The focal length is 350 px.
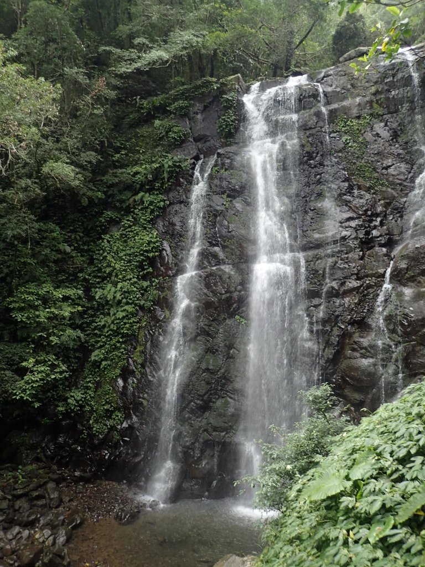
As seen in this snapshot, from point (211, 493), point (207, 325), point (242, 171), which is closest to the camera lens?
point (211, 493)

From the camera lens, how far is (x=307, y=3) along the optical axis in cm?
1727

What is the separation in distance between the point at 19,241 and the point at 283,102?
10543mm

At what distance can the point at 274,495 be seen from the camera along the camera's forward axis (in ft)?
15.0

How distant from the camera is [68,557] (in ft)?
19.4

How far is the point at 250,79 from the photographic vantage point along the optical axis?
687 inches

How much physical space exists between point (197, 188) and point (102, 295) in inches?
196

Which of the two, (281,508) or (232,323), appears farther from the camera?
(232,323)

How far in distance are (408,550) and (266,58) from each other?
2092cm

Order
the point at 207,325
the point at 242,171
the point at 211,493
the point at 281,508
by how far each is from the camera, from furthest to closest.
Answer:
the point at 242,171 > the point at 207,325 > the point at 211,493 > the point at 281,508

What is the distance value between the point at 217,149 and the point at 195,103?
2432 millimetres

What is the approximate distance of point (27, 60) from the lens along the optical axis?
1241 cm

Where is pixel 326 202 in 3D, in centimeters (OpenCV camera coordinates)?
(357, -253, 1109)

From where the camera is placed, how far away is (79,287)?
1057 cm

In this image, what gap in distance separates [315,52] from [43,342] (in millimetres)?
19803

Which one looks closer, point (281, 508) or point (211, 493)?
point (281, 508)

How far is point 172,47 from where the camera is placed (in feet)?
46.9

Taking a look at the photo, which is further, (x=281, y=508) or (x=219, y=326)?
(x=219, y=326)

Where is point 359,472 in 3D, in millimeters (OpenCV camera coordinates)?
(1215, 1557, 2912)

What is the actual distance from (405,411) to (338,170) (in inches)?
378

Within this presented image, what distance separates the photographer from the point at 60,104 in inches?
502

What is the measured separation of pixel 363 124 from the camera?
1210 centimetres

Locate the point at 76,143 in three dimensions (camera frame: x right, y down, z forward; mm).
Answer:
(-4300, -4422, 11188)
